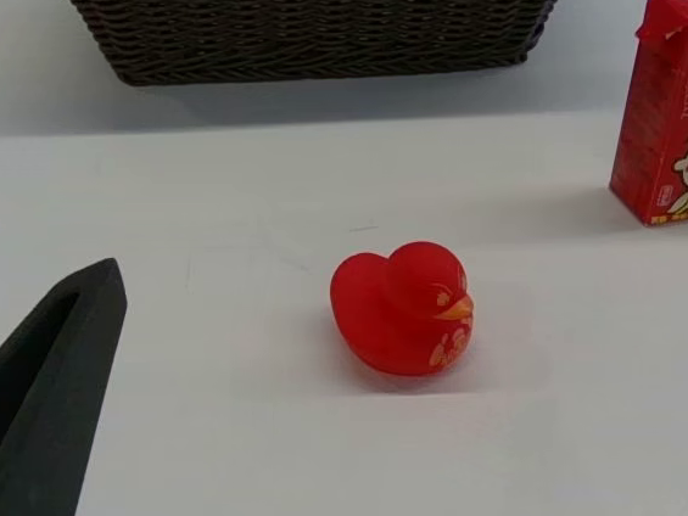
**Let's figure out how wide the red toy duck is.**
A grasp on the red toy duck requires a jaw opening of about 1.7 in.

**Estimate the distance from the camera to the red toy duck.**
The camera sees the red toy duck at a depth of 9.5 in.

